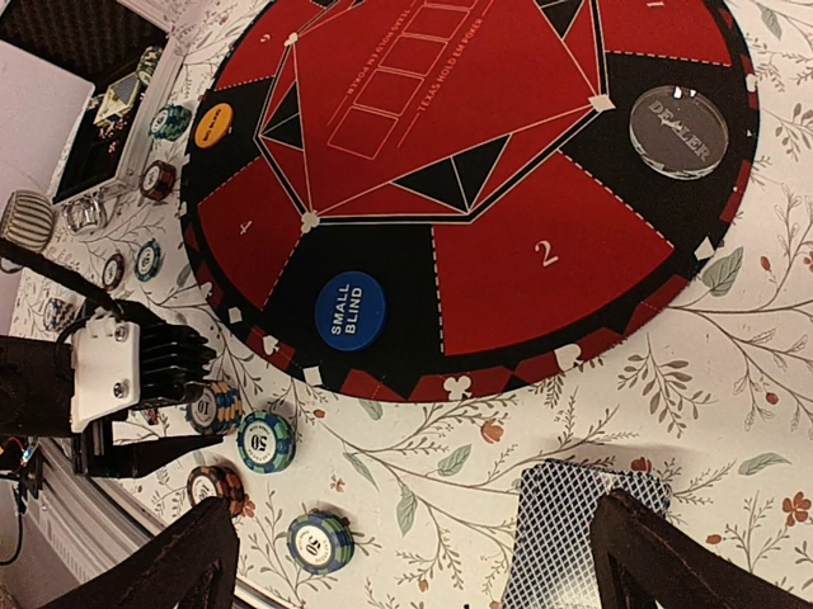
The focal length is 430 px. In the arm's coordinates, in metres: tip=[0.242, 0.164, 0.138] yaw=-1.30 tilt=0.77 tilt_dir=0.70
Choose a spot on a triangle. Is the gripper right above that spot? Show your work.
Triangle: at (473, 164)
Going straight down, the gripper lands at: (508, 458)
Error right in the image ≈ -0.008 m
Error up in the image ≈ 0.168 m
Image right, in the arm's axes = (cos(yaw), sin(yaw)) = (cos(-1.30), sin(-1.30)) = (0.267, -0.964)
Image up, in the arm's axes = (-sin(yaw), cos(yaw)) = (0.964, 0.267)
Move = error right · image right + error up · image up = -0.008 · (0.267, -0.964) + 0.168 · (0.964, 0.267) = (0.160, 0.053) m
Target = tip + move = (0.242, 0.164) + (0.160, 0.053) = (0.402, 0.217) m
Length of the move = √(0.160² + 0.053²) = 0.169 m
Lined up (within 0.02 m)? 0.169 ≥ 0.02, so no
